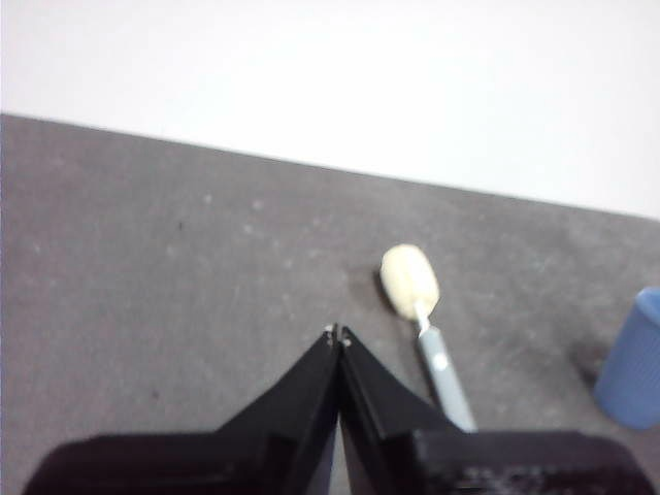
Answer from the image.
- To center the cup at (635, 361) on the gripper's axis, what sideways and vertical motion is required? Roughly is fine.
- In the tool frame, pointing the fingers straight at the cup at (635, 361) calls for a shift of 26 cm right and 17 cm down.
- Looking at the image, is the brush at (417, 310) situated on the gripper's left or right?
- To center on the brush at (417, 310), the arm must translate right.
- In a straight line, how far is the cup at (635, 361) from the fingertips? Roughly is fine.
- The gap between the jaw tips and the cup at (635, 361) is about 39 cm.
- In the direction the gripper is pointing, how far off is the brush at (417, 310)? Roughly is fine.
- Counting only the direction the gripper points, the brush at (417, 310) is ahead of the jaw tips by 31 cm.
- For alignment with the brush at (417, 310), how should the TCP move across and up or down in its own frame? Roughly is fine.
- The sideways and vertical offset from the gripper's axis to the brush at (417, 310) is 8 cm right and 15 cm down.
